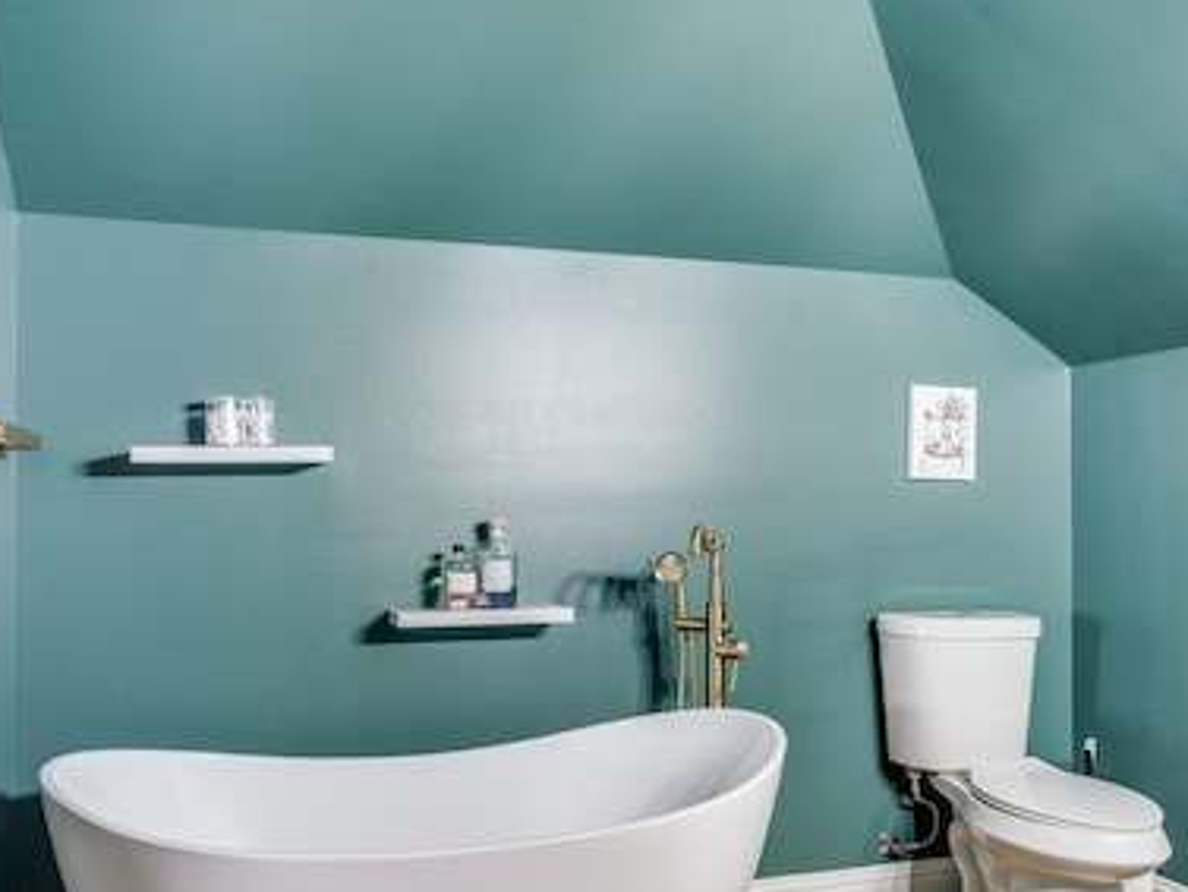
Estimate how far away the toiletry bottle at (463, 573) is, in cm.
237.5
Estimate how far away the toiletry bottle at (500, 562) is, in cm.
239.6
